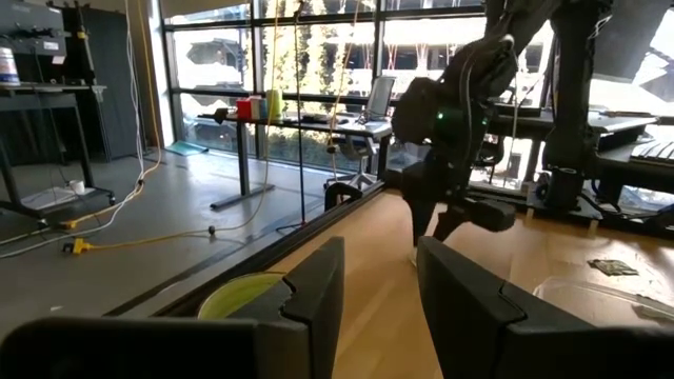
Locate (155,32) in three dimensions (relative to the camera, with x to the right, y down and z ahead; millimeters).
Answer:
(-2153, -1874, 3934)

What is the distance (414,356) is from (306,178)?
125.36 inches

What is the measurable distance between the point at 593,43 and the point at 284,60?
11.080 ft

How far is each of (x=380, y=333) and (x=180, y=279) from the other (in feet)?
5.815

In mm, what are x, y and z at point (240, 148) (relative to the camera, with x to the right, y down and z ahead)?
(-843, -373, 2891)

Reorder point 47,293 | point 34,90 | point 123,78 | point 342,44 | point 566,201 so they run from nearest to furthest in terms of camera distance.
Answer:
point 566,201 < point 47,293 < point 34,90 < point 342,44 < point 123,78

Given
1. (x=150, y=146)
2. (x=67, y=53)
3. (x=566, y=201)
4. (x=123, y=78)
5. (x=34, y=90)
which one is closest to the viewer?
(x=566, y=201)

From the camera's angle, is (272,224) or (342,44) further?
(342,44)

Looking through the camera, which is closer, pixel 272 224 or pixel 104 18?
pixel 272 224

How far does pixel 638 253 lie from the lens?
1.815 feet

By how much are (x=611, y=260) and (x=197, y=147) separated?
4.569 metres

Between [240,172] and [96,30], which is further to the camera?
[96,30]

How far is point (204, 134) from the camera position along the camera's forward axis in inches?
170.19

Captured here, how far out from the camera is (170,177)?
3.553 meters

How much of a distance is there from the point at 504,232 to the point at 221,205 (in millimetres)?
2581

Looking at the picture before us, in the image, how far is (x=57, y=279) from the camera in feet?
5.881

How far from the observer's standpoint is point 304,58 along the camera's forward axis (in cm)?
344.1

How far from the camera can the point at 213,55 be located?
155.79 inches

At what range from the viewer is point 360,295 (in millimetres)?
416

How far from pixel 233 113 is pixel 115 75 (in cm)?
218.0

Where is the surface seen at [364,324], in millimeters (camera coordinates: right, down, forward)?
(27, 141, 364)

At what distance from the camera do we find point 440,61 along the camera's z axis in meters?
2.919

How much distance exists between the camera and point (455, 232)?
1.984 ft
